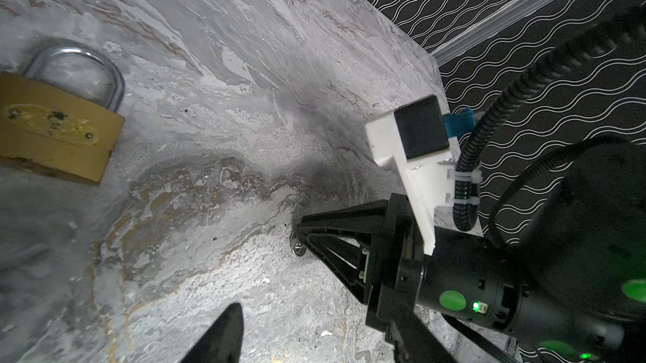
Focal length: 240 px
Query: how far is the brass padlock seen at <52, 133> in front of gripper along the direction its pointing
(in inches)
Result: ~2.2 in
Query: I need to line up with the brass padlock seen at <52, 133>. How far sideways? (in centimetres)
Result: Left 13.0 cm
